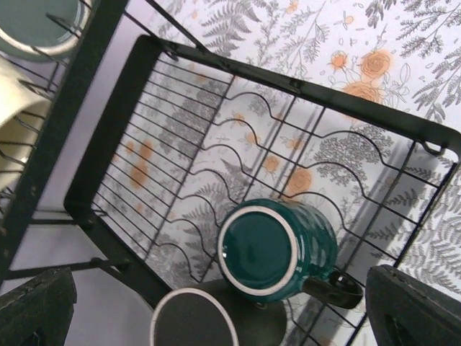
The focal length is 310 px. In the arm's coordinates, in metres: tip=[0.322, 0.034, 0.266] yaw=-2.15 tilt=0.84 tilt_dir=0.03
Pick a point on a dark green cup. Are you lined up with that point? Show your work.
Dark green cup: at (280, 249)
Spot straight below the gripper: (358, 254)
Error right in the picture ≈ -0.038 m
Error up in the picture ≈ 0.007 m
Picture right, in the arm's axes = (cos(yaw), sin(yaw)) = (cos(-2.15), sin(-2.15)) = (-0.547, -0.837)
Picture up, in the arm's axes = (-sin(yaw), cos(yaw)) = (0.837, -0.547)
Move = error right × picture right + error up × picture up = -0.038 × (-0.547, -0.837) + 0.007 × (0.837, -0.547) = (0.027, 0.028) m
New position = tip + move = (0.322, 0.034) + (0.027, 0.028) = (0.349, 0.062) m
Length of the move = √(0.027² + 0.028²) = 0.039 m
Lined up (within 0.02 m)? 0.039 ≥ 0.02, so no
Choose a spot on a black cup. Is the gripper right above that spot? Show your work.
Black cup: at (208, 321)
Spot straight below the gripper: (358, 254)
Error right in the picture ≈ -0.090 m
Error up in the picture ≈ -0.046 m
Picture right, in the arm's axes = (cos(yaw), sin(yaw)) = (cos(-2.15), sin(-2.15)) = (-0.547, -0.837)
Picture up, in the arm's axes = (-sin(yaw), cos(yaw)) = (0.837, -0.547)
Move = error right × picture right + error up × picture up = -0.090 × (-0.547, -0.837) + (-0.046) × (0.837, -0.547) = (0.011, 0.100) m
New position = tip + move = (0.322, 0.034) + (0.011, 0.100) = (0.333, 0.134) m
Length of the move = √(0.011² + 0.100²) = 0.101 m
Lined up (within 0.02 m)? 0.101 ≥ 0.02, so no
